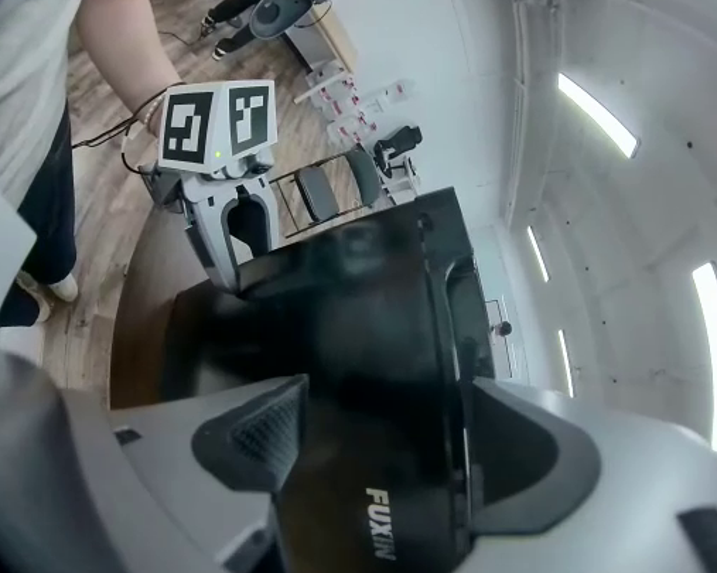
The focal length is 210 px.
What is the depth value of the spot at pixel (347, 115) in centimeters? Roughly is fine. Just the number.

258

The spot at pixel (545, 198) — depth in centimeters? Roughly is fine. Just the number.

362

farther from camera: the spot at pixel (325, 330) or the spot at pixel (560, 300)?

spot at pixel (560, 300)

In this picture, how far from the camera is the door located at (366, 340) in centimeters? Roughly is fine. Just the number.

13

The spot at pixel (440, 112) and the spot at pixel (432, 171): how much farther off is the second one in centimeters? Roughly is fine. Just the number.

117

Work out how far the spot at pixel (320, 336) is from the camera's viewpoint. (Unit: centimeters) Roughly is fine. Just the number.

15

